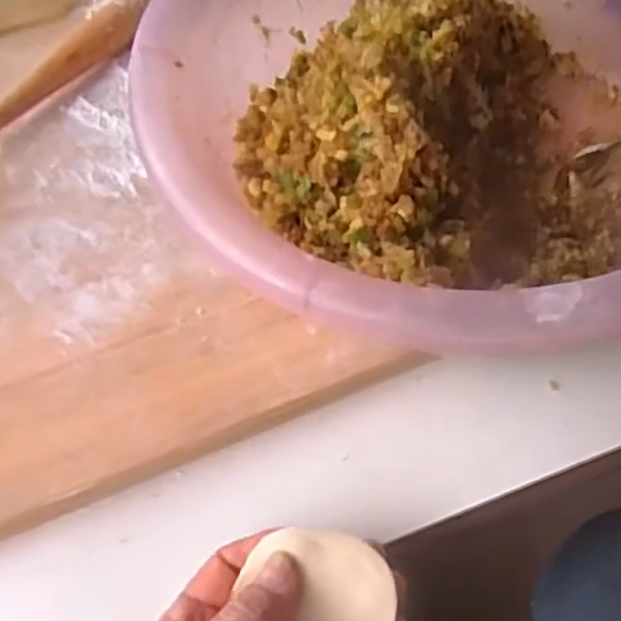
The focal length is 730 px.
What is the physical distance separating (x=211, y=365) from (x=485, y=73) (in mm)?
213

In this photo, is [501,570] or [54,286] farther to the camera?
[501,570]

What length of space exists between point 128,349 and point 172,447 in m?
0.058

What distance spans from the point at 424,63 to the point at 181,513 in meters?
0.236

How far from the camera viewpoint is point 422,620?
1.178 m

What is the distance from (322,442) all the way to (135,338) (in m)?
0.109

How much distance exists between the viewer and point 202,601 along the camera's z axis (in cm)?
30.2

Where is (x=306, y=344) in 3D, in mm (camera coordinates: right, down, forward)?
(-1, 18, 369)

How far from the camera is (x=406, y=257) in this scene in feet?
0.895

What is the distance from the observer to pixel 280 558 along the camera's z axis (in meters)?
0.300

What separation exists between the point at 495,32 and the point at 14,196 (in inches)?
11.14

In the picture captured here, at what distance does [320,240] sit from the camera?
1.009ft

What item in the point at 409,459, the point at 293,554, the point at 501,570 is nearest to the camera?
the point at 293,554

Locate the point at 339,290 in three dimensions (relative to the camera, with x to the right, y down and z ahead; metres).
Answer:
(0.011, -0.006, 0.256)

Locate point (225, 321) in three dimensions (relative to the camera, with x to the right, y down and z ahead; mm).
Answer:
(-42, 6, 383)

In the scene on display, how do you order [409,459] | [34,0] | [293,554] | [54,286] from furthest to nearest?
[34,0] → [54,286] → [409,459] → [293,554]

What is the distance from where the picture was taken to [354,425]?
0.357 meters

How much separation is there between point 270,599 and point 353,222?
0.502 ft

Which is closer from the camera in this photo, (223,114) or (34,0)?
(223,114)

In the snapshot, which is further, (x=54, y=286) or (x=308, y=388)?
(x=54, y=286)

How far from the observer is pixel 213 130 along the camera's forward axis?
34.6 centimetres

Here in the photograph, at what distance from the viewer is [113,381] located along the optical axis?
14.81 inches

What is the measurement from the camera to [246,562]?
0.310 m
